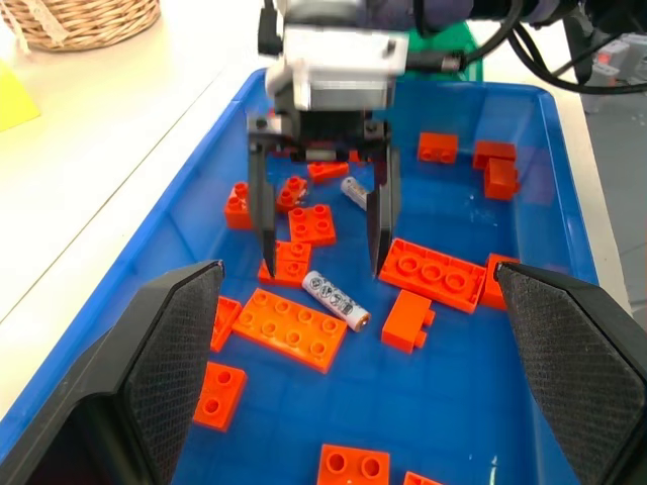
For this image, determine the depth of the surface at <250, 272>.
about 26.1 cm

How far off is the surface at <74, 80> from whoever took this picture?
about 45.6 cm

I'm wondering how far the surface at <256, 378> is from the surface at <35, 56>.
about 53.6 cm

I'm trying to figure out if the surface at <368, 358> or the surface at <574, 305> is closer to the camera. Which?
the surface at <574, 305>

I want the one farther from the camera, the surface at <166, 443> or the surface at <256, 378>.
the surface at <256, 378>

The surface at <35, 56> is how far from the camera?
about 50.0 cm

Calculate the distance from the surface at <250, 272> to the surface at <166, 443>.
about 19.6 cm

